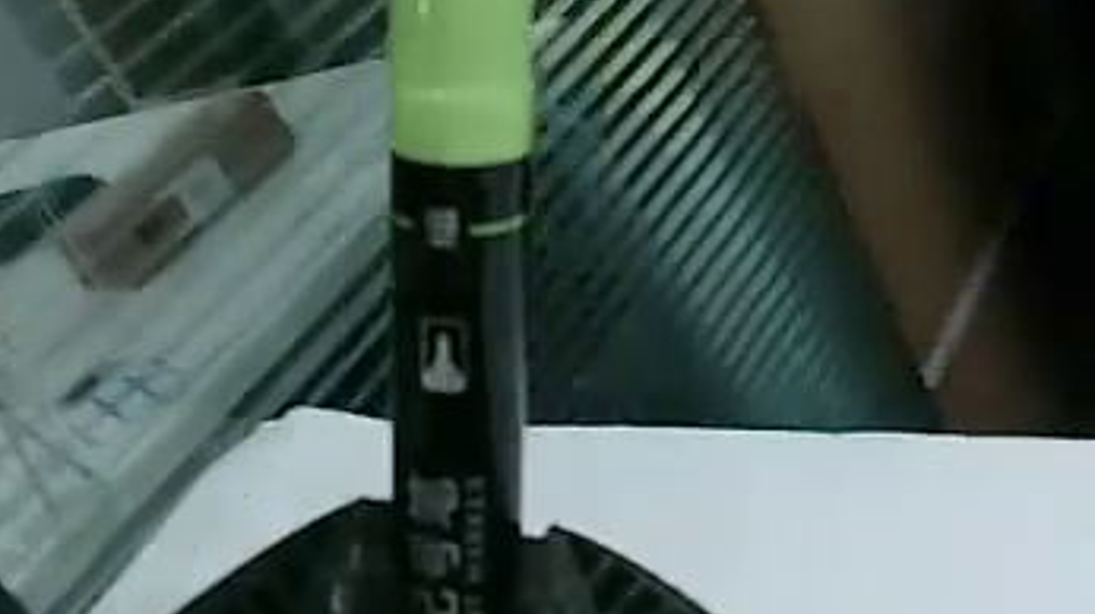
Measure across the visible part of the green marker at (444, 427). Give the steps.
Physical size: about 1.2 cm
Endpoints: (397, 427), (523, 427)
Size in the image = 523 - 397 = 126 px
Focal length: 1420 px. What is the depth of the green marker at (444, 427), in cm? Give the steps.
Depth = focal length * physical size / size in the image = 1420 * 1.2 / 126 = 13.5 cm
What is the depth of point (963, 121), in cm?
149.7
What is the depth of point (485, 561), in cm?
13.1
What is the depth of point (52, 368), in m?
0.77
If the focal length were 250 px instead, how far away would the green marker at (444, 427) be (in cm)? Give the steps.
Depth = focal length * physical size / size in the image = 250 * 1.2 / 126 = 2.4 cm
